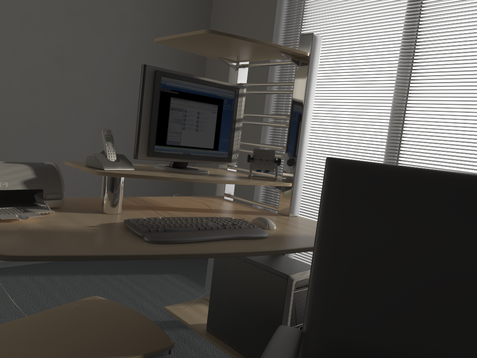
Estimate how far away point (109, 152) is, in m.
1.54
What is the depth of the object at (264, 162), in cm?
190.9
